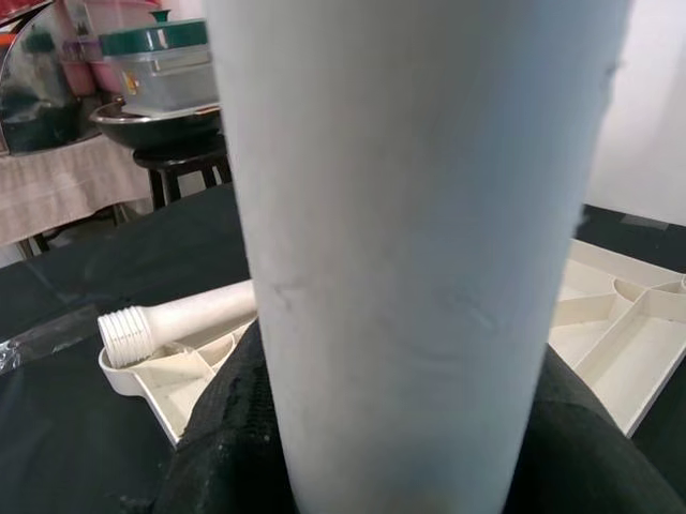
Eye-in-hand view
further back: the surface at (480, 310) or the surface at (80, 20): the surface at (80, 20)
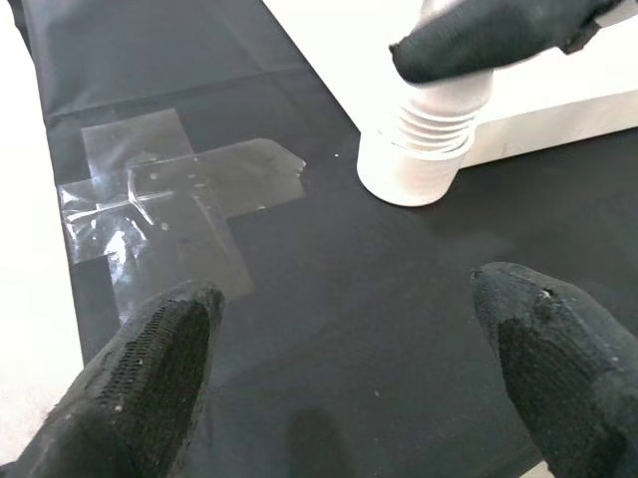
further back: the surface at (189, 301) or the surface at (125, 178): the surface at (125, 178)
